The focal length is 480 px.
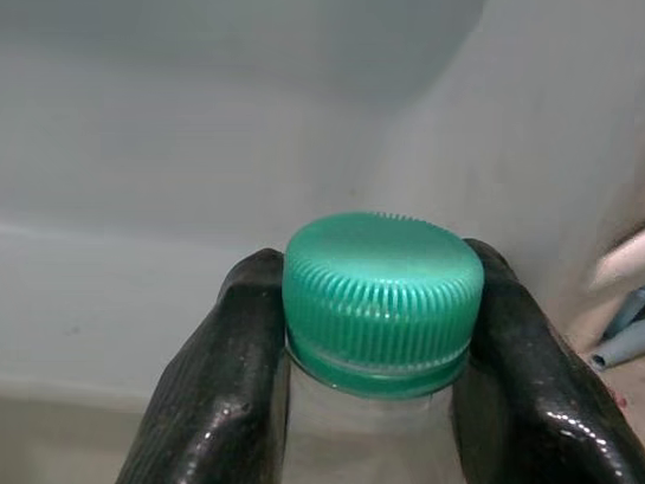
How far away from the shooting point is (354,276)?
6.5 cm

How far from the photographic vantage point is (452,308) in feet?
0.214

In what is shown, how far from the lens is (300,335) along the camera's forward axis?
0.227ft

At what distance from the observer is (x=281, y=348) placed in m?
0.065

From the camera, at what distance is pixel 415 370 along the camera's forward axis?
0.217 ft

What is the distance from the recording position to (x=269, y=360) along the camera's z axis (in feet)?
0.203

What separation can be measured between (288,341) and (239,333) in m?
0.010

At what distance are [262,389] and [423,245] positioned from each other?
0.108 ft

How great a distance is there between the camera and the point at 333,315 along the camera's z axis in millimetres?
65

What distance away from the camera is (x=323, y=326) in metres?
0.066

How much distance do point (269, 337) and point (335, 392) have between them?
1.5 centimetres

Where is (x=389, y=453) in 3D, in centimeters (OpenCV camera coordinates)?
(1.1, 3.5, 7.9)

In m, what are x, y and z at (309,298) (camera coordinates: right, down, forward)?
(-0.002, 0.008, 0.067)

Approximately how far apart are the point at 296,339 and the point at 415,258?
0.021 m

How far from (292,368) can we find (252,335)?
0.011m

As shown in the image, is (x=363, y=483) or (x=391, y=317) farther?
(x=363, y=483)

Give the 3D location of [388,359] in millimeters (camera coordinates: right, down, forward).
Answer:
(9, 16, 65)

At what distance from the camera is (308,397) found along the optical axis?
0.235 feet
